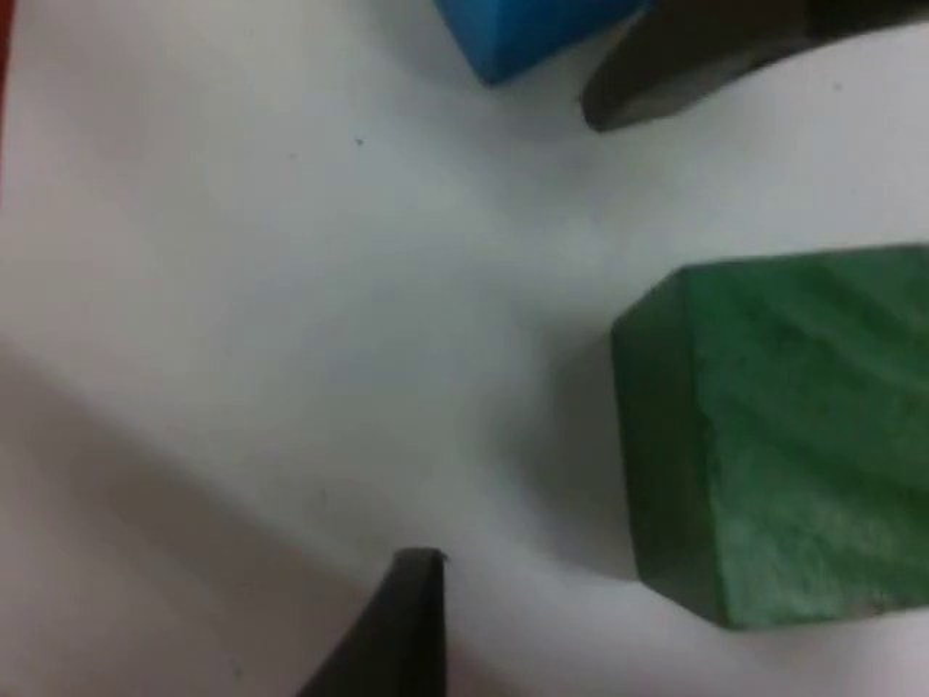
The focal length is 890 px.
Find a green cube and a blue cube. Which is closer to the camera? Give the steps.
Green cube: at (784, 436), depth ≈ 11.9 cm
Blue cube: at (530, 28), depth ≈ 16.0 cm
Comparison: 11.9 < 16.0
Closer to the camera: green cube
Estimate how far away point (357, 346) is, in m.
0.170
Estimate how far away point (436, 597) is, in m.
0.099
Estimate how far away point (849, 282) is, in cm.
12.2
